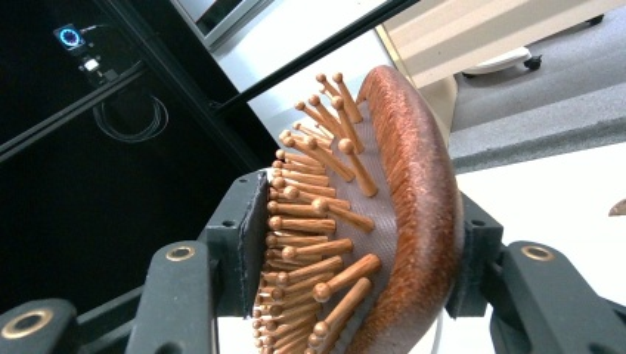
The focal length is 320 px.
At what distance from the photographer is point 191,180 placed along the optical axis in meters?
1.405

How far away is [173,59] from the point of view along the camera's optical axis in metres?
1.289

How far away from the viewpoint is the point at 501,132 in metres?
1.290

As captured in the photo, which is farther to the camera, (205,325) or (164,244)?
(164,244)

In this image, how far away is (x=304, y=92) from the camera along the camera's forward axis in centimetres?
147.5

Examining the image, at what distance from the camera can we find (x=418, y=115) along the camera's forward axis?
79mm

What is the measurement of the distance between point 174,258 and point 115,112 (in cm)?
142.1

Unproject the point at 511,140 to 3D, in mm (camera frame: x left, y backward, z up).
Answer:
(-763, -1220, 137)

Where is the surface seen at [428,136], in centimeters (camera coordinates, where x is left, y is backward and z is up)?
(-2.7, -7.4, 0.9)

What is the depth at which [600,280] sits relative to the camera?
182 mm

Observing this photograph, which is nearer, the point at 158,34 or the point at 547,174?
the point at 547,174

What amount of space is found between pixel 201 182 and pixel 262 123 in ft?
1.255

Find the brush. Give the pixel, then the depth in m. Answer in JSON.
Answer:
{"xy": [384, 221], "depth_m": 0.088}

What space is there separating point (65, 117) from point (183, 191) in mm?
491

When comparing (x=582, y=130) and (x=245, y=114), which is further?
(x=245, y=114)

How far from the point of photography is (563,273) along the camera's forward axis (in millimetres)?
63

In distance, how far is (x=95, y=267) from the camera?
113.0cm

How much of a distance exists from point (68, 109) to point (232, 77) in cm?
69.0
